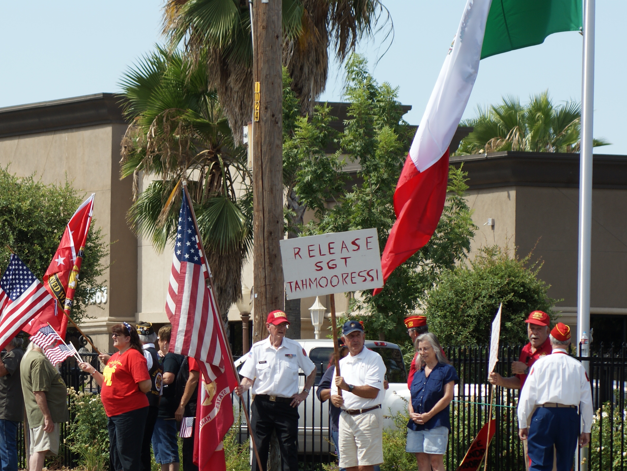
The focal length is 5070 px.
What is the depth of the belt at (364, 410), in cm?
4260.0
